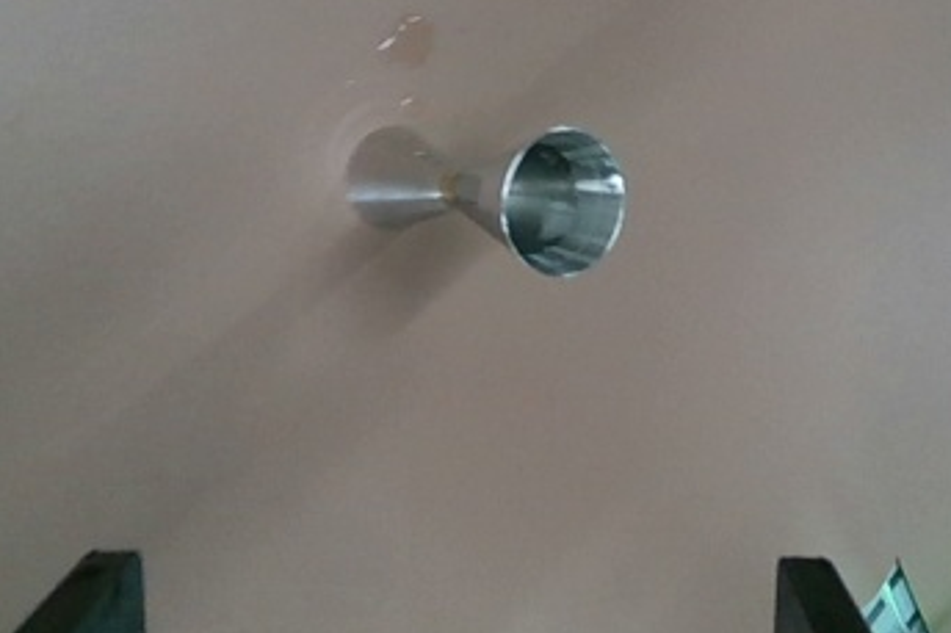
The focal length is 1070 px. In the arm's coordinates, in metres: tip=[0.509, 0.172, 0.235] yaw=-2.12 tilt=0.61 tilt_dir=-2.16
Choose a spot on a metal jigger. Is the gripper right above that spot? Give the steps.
Metal jigger: pixel (551, 200)
Spot straight below the gripper: (90, 289)
Error right in the image ≈ 0.139 m
Error up in the image ≈ 0.026 m
Image right, in the arm's axes = (cos(yaw), sin(yaw)) = (cos(-2.12), sin(-2.12)) = (-0.522, -0.853)
Image up, in the arm's axes = (-sin(yaw), cos(yaw)) = (0.853, -0.522)
Move = error right × image right + error up × image up = 0.139 × (-0.522, -0.853) + 0.026 × (0.853, -0.522) = (-0.050, -0.132) m
Goal = tip + move = (0.509, 0.172) + (-0.050, -0.132) = (0.459, 0.040) m
Length of the move = √((-0.050)² + (-0.132)²) = 0.141 m
Lined up (within 0.02 m)? 0.141 ≥ 0.02, so no
